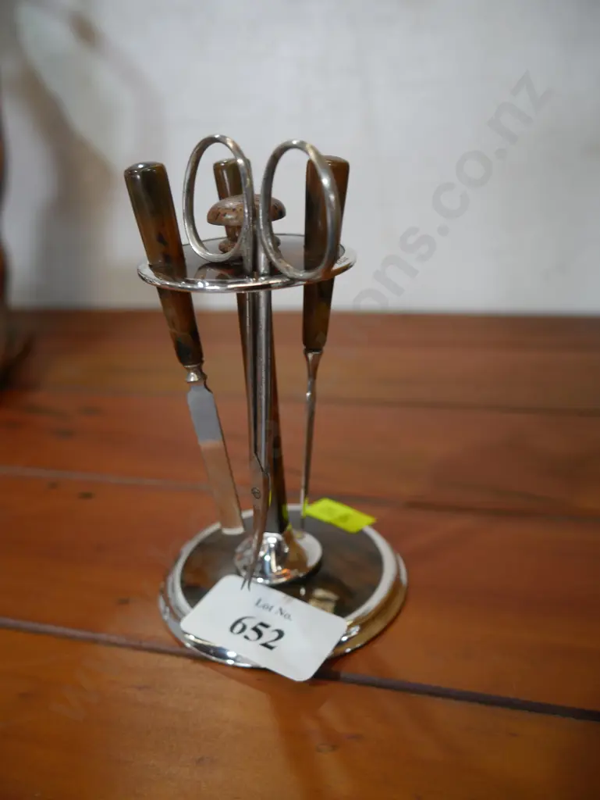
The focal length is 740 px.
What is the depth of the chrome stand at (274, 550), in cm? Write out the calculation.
Edges: (240, 147), (284, 678)
Physical span ≈ 13.3 cm
Apparent span = √((284 − 240)² + (678 − 147)²) = 533 px
Depth = focal length × physical span ÷ apparent span = 740 × 13.3 ÷ 533 = 18.5 cm
